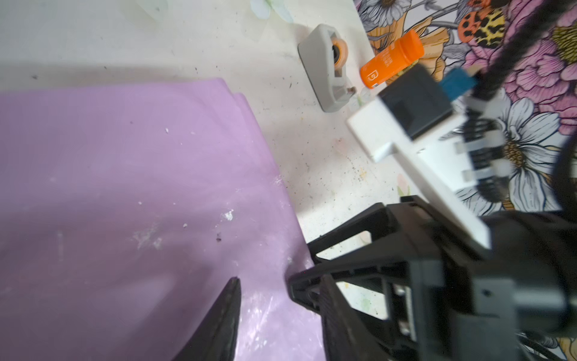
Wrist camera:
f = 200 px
**Question:** Are the camera and the spot at pixel (135,178) less than 0.058m apart? Return a boolean.
**Answer:** false

**Question:** Camera-to-spot at pixel (139,167) range?
**Answer:** Depth: 0.103m.

**Question:** Which of the spot at pixel (216,270) and the spot at pixel (337,349) is at the front, depth-wise?
**Answer:** Looks like the spot at pixel (337,349).

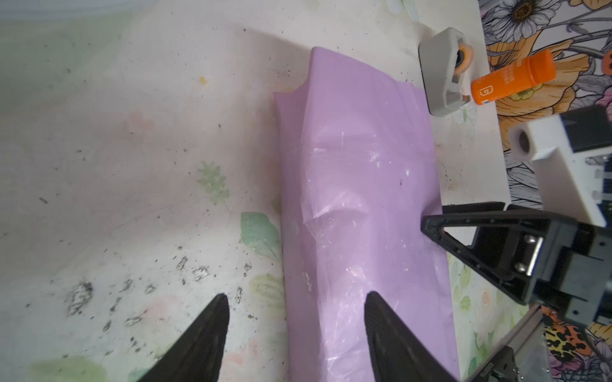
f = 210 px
**Question:** Are the camera and the spot at pixel (207,324) less than 0.2m apart? Return a boolean.
**Answer:** true

**Question:** Camera-to-spot at pixel (206,52) range?
**Answer:** Depth: 0.191m.

**Question:** Which of the spot at pixel (350,325) and the spot at pixel (483,62) is at the front, depth-wise?
**Answer:** Looks like the spot at pixel (350,325).

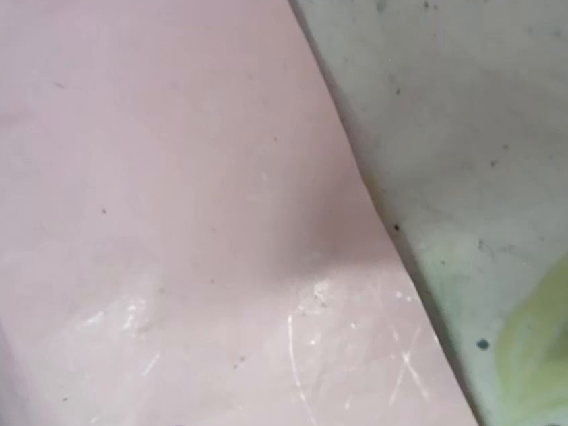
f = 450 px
**Question:** Are the camera and the spot at pixel (74,130) less than 0.3m apart? Return a boolean.
**Answer:** true

**Question:** Camera-to-spot at pixel (57,233) range?
**Answer:** Depth: 0.164m.

**Question:** Which of the spot at pixel (249,147) and the spot at pixel (169,286) is at the front, depth-wise?
**Answer:** Looks like the spot at pixel (249,147).

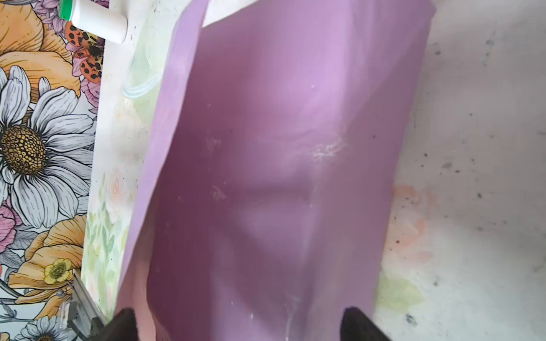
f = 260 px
**Question:** Are the camera and the spot at pixel (141,322) less than 0.1m apart? Return a boolean.
**Answer:** false

**Question:** Camera-to-spot at pixel (405,307) range?
**Answer:** Depth: 0.151m.

**Question:** Which of the spot at pixel (150,26) and the spot at pixel (137,305) is at the front, depth-wise?
**Answer:** Looks like the spot at pixel (137,305).

